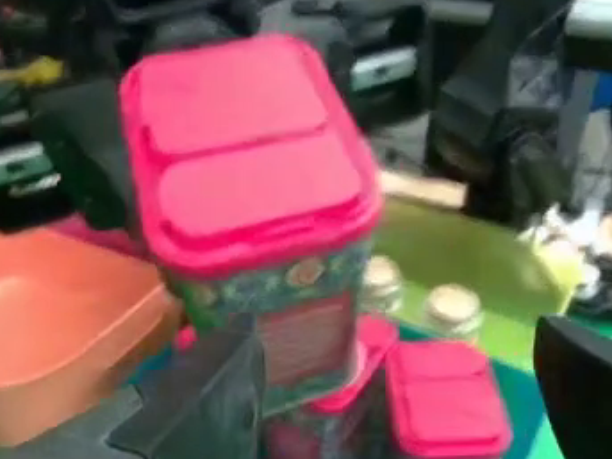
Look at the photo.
Could you tell me how far to the left or right the red-lidded spice tin at 452,429 is from the fingers? No need to be exact.
3 cm to the right
The red spice tin at 248,152 closer than 3 cm to the fingertips? Yes or no?
No
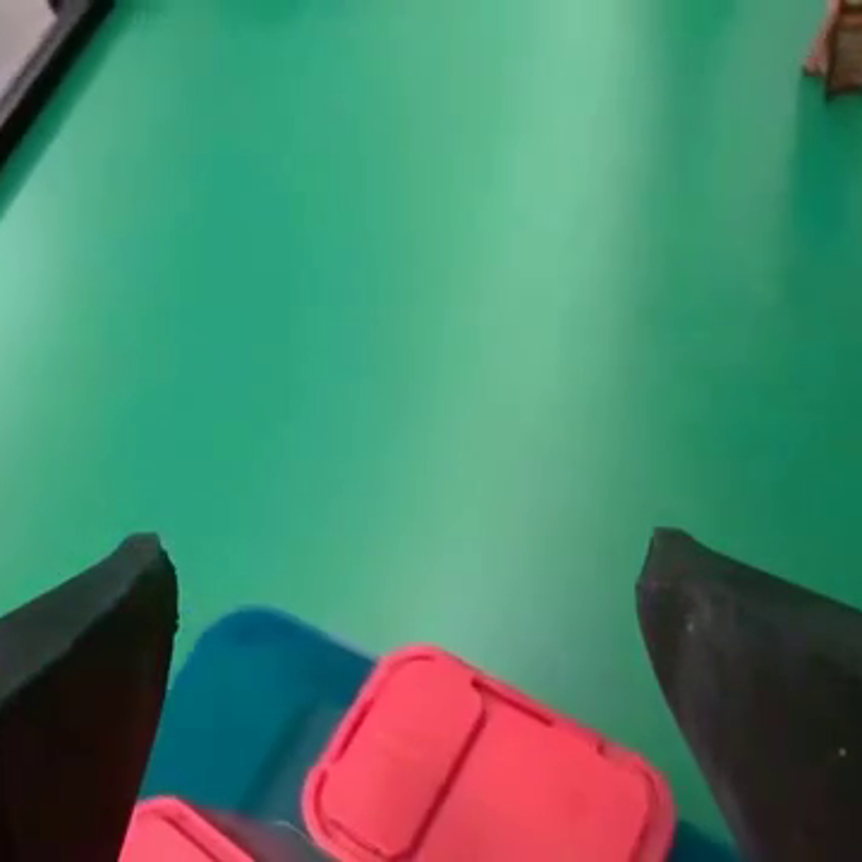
The red lid at 463,776 closer than 20 cm to the fingertips? Yes or no?
Yes
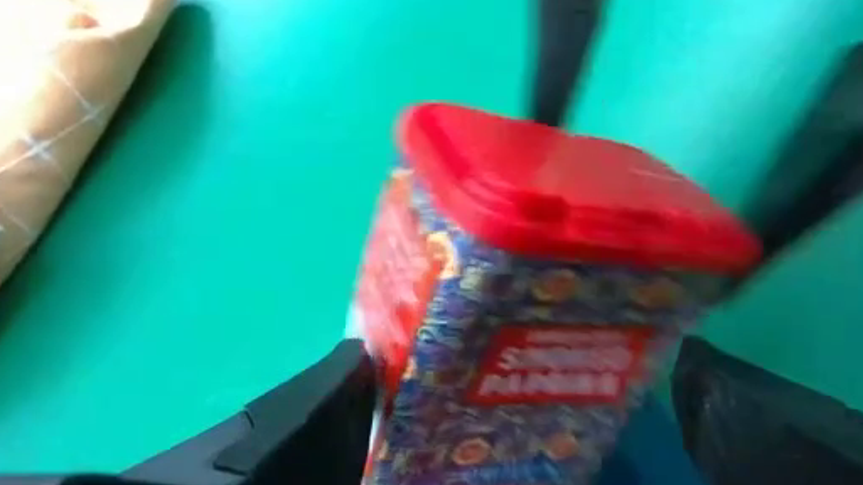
The red-lidded paprika tin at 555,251 closer than 5 cm to the fingertips? Yes or no?
Yes
